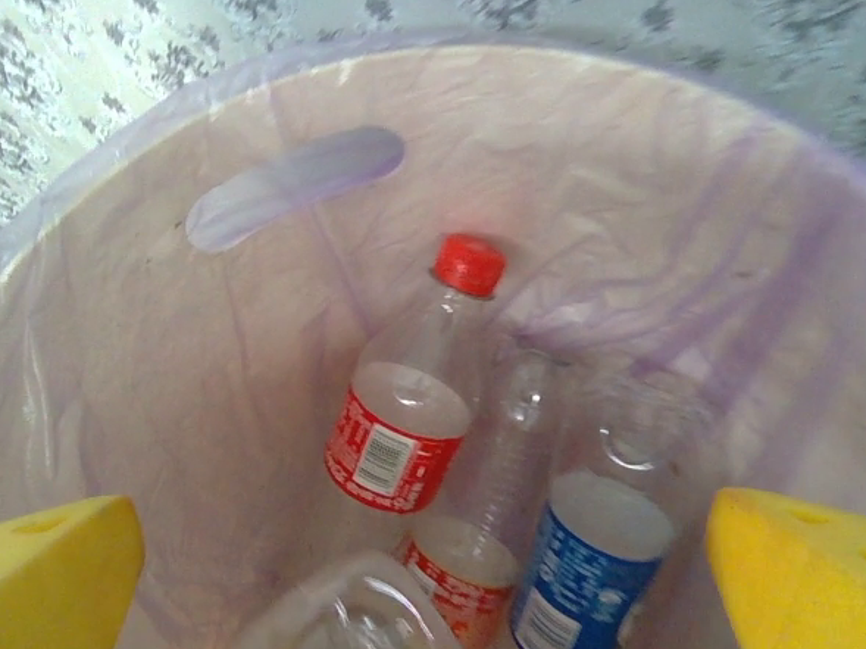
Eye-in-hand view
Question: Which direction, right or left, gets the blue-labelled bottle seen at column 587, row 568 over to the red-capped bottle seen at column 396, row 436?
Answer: left

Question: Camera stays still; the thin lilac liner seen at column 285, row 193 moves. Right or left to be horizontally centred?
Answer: right

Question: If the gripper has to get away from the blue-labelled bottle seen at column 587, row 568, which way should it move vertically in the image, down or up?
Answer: up

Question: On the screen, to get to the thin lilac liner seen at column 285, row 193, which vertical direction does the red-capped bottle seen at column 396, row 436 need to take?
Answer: up

